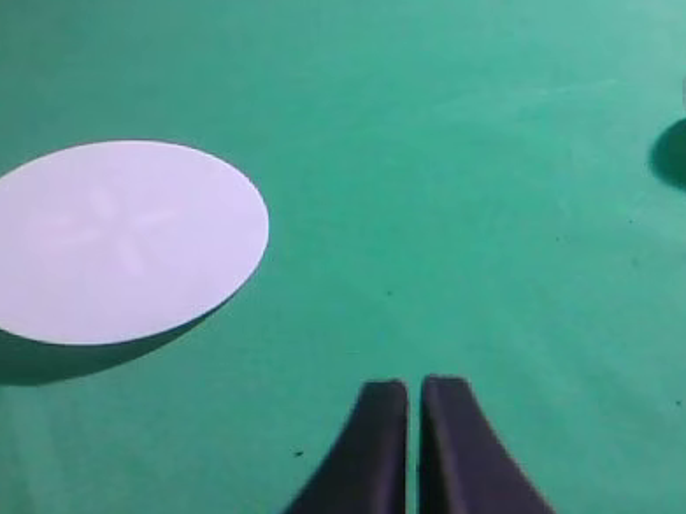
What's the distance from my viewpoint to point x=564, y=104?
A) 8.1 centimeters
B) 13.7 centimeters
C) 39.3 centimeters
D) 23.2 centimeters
C
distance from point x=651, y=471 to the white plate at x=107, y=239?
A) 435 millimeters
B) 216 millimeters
B
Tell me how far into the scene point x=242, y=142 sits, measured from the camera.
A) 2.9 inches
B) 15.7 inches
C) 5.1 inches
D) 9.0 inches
B
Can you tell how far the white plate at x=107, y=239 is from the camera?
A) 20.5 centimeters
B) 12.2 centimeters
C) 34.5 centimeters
C
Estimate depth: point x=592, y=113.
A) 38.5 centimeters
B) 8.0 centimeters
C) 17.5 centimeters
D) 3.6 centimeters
A
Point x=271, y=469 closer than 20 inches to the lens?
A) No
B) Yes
B
